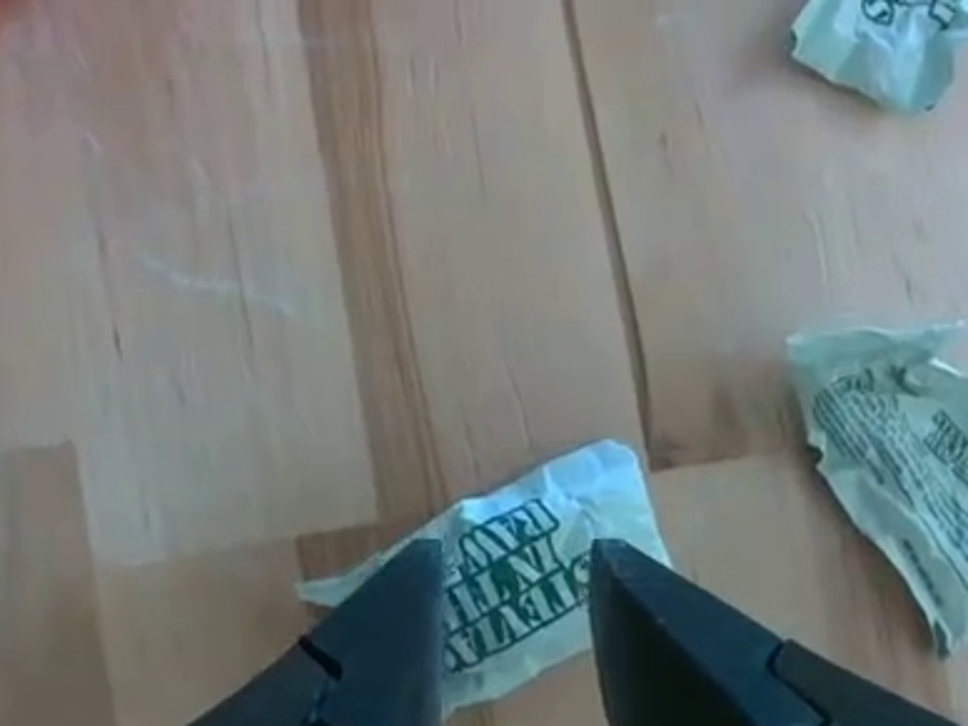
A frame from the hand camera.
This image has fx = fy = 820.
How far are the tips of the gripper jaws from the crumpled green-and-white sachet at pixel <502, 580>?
1.0 cm
